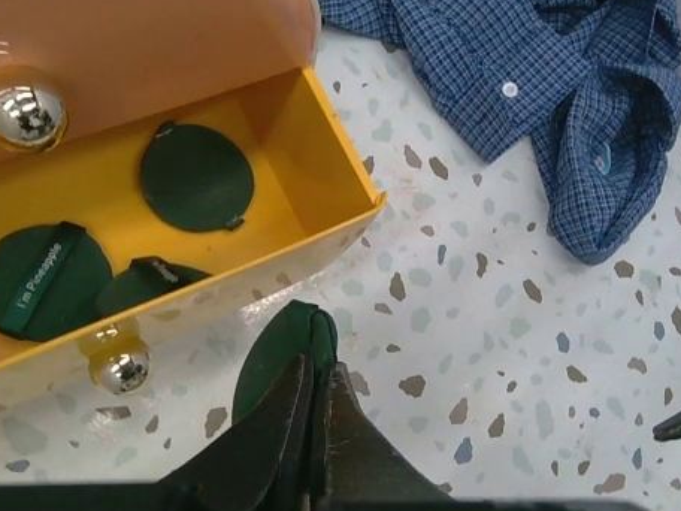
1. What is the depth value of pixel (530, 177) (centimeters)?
Looks like 48.1 cm.
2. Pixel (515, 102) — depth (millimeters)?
It's about 469 mm away.
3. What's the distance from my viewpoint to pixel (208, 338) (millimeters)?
Its depth is about 361 mm.
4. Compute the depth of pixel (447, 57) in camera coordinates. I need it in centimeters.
Roughly 43.9 cm.
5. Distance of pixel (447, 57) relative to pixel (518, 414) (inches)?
Estimated: 10.6 in.
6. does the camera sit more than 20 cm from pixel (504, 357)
Yes.
